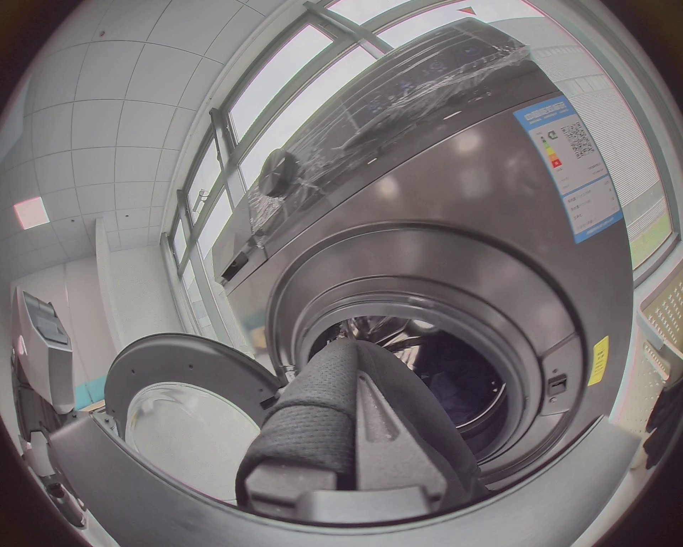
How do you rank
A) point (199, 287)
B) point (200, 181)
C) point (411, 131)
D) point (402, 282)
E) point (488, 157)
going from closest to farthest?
point (488, 157) → point (411, 131) → point (402, 282) → point (200, 181) → point (199, 287)

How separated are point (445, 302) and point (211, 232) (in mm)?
2479

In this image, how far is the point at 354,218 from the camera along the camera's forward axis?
0.560 feet

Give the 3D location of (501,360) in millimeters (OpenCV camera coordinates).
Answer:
(144, 80, 126)

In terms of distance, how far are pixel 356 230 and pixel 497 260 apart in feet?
0.407

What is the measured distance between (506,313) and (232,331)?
98.02 inches

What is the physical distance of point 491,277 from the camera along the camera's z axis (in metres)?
0.124

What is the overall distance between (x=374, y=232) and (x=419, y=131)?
9.4cm

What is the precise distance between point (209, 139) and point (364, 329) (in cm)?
265.0

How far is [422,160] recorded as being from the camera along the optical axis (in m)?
0.126

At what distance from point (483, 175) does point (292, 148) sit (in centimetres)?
19.9

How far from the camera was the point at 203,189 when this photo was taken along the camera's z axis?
1786 mm

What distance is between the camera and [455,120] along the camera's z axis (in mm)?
103

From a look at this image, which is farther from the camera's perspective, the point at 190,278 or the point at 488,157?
the point at 190,278

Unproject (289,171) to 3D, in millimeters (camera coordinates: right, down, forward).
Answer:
(-60, -114, 188)

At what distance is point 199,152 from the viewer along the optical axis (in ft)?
5.803

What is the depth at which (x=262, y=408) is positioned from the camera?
0.260m

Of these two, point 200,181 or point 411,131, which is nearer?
point 411,131

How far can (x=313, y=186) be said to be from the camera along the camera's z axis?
17.7cm

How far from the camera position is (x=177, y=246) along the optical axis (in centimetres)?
276.6

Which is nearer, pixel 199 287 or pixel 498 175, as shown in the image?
pixel 498 175

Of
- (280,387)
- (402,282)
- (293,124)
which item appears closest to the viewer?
(402,282)

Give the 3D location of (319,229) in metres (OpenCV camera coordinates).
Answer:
(-0.024, -0.046, 0.193)
